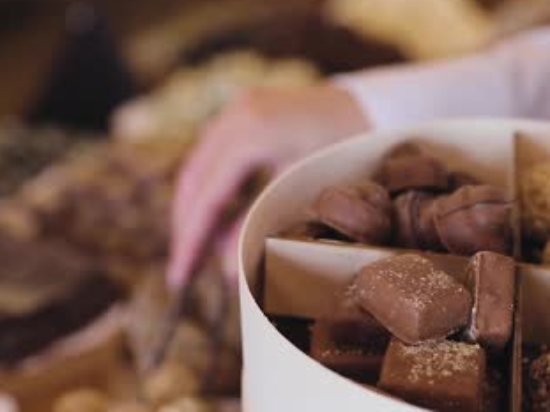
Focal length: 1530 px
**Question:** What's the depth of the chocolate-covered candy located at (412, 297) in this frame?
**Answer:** Depth: 48.6 cm.

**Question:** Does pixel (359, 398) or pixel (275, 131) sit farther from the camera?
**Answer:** Pixel (275, 131) is farther.

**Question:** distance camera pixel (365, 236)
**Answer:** Close to 54.1 cm.

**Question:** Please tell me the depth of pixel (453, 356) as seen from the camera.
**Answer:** I'd estimate 48.4 cm.

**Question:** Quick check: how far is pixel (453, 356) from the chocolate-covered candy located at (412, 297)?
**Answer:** Close to 2.2 cm.

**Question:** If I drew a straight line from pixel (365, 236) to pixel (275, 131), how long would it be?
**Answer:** Just about 12.6 cm.

